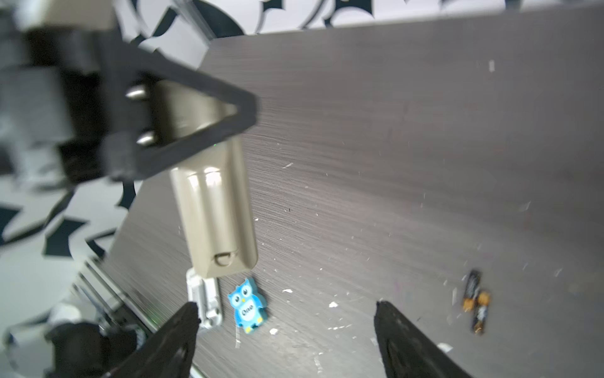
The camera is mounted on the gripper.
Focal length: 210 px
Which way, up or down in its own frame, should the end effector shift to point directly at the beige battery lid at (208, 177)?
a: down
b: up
b
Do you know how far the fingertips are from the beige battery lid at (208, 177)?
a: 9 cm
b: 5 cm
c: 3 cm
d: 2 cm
a
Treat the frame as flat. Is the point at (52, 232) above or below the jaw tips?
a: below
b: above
b
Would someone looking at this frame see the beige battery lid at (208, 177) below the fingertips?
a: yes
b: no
b
